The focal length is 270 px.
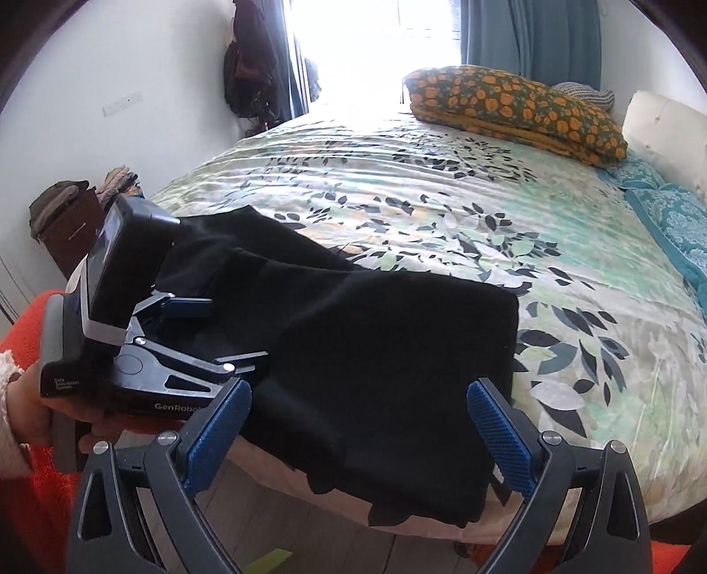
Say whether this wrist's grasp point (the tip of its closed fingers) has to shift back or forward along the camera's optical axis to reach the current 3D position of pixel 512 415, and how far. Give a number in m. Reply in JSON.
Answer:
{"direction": "back", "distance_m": 0.049}

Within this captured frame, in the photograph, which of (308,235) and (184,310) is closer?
(184,310)

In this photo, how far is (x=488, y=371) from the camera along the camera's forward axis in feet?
0.56

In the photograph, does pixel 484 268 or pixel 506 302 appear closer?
pixel 506 302

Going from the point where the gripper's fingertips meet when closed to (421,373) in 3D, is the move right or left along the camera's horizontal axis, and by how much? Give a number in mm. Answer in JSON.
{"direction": "right", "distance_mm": 42}

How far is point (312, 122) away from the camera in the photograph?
1.01 metres

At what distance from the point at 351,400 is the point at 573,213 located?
58.7 cm

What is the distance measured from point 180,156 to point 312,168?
202.2 cm

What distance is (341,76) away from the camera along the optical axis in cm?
235.4

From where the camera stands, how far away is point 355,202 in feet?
1.36

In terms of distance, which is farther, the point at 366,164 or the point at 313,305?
the point at 366,164

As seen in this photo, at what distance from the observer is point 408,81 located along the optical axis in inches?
30.50

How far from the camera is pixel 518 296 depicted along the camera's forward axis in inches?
10.04

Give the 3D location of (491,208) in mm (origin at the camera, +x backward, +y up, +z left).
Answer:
(-407, 164, -229)

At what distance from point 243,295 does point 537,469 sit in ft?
0.80

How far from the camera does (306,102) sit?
2.37m

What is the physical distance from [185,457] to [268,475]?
14.8 cm

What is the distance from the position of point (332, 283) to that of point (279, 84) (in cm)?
273.6

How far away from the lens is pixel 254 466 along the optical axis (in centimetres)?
17.8

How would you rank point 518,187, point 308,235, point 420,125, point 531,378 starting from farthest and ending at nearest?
point 420,125 > point 518,187 > point 308,235 > point 531,378

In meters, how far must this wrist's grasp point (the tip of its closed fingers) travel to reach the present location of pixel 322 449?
0.06

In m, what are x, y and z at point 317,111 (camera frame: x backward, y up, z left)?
(-1.272, 1.113, 0.232)

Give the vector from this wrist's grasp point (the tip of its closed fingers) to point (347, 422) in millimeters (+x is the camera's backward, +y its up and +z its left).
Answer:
(-32, -39, 7)

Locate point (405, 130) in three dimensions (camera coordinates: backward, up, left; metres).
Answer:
(-0.815, 0.616, -0.170)

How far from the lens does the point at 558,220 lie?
1.292ft

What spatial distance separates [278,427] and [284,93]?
2908 mm

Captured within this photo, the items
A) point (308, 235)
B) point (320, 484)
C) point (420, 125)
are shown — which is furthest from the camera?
point (420, 125)
